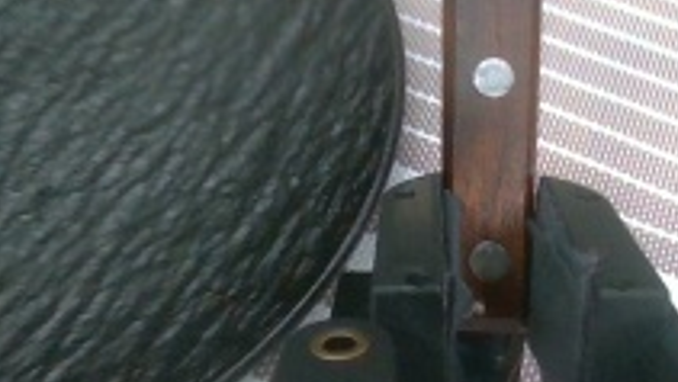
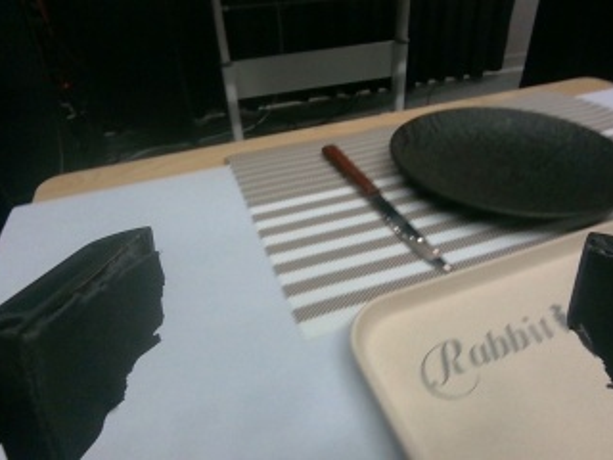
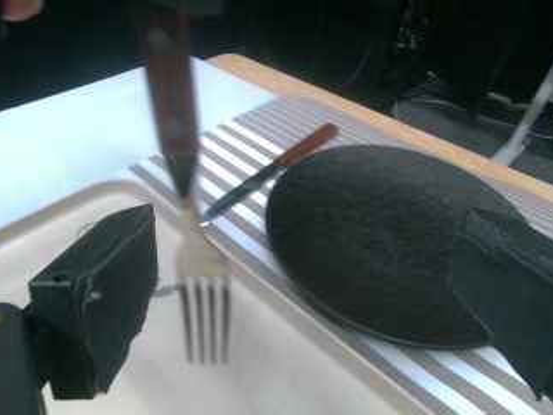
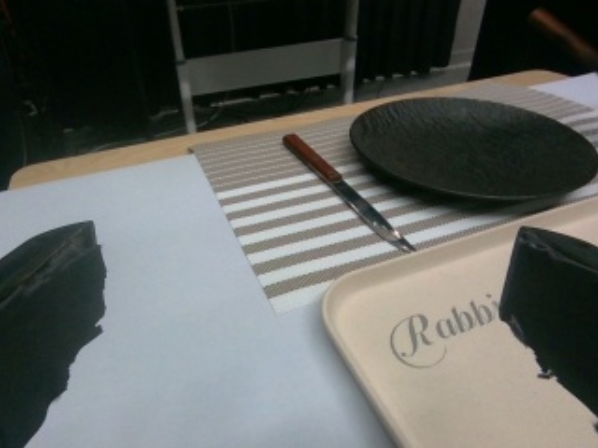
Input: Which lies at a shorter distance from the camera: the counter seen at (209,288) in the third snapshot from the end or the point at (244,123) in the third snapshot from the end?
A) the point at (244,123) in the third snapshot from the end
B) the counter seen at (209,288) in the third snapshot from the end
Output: B)
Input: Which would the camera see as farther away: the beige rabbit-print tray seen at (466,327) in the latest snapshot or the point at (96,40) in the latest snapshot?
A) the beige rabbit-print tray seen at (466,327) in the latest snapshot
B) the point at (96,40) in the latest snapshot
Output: B)
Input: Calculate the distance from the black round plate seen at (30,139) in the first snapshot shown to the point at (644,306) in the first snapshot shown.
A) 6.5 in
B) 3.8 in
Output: A)
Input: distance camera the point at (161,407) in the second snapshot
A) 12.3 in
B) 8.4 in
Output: B)
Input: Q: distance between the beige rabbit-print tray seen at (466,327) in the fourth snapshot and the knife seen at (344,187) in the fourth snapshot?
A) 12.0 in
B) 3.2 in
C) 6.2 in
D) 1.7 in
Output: C)
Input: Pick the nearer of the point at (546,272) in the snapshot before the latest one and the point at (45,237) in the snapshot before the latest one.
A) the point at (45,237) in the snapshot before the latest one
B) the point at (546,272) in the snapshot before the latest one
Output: B)
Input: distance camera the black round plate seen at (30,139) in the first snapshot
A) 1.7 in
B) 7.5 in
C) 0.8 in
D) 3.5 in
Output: B)
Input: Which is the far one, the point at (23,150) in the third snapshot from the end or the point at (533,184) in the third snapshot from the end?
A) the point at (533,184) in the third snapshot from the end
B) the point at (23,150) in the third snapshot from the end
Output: B)
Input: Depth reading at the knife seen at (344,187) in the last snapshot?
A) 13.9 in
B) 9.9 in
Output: A)
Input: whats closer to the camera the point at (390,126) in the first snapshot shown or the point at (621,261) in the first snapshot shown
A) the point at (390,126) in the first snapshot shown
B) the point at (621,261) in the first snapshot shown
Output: B)
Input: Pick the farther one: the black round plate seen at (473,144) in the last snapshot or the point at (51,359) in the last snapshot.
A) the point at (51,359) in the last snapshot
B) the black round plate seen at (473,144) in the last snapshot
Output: B)
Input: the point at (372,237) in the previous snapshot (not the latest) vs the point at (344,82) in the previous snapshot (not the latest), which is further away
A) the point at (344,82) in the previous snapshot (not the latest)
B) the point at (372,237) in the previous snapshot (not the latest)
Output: A)
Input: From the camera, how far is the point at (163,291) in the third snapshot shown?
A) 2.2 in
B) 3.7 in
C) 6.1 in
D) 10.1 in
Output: D)
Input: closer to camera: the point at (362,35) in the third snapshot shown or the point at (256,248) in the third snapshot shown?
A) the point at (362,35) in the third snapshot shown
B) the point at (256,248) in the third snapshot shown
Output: B)
